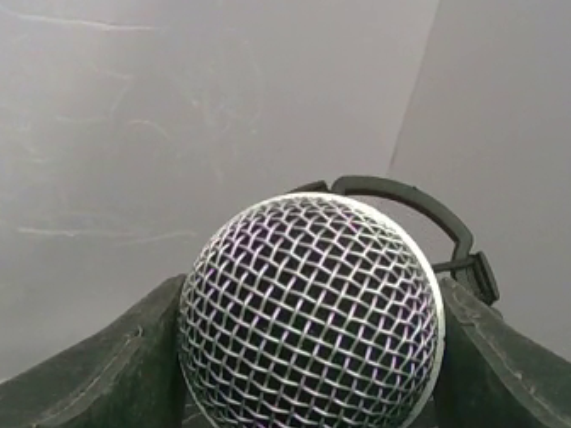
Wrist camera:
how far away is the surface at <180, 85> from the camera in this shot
Approx. 55.9 cm.

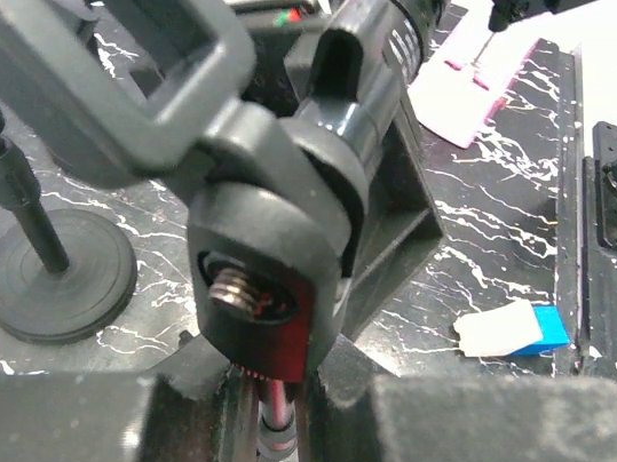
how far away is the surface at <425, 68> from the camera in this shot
Approx. 48.6 cm.

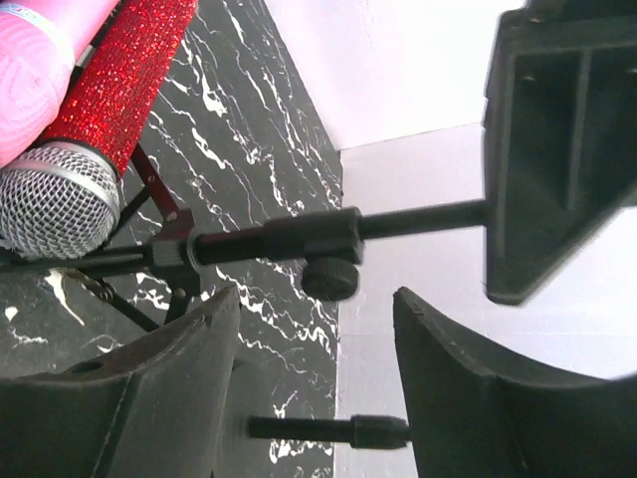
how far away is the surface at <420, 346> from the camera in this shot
Approx. 10.6 cm.

